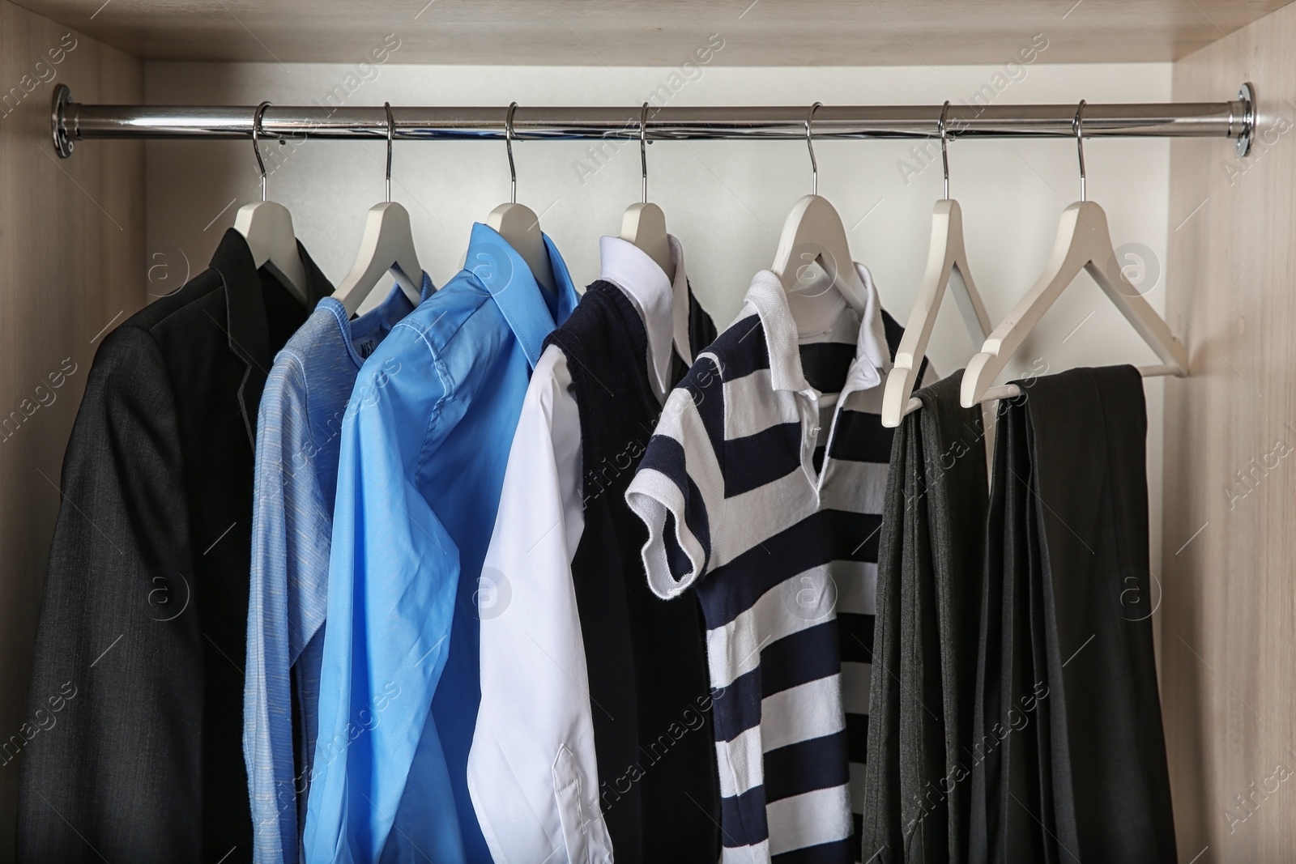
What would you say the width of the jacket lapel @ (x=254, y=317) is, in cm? 7.4 centimetres.
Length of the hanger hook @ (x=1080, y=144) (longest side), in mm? 77 millimetres.
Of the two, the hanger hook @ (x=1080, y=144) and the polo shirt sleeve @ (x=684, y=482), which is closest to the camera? The polo shirt sleeve.
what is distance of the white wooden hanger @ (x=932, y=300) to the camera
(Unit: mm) 1011 millimetres.
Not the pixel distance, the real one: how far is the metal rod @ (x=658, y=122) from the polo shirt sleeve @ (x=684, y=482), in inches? 11.6 inches.
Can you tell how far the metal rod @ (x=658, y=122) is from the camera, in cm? 101.7 centimetres.
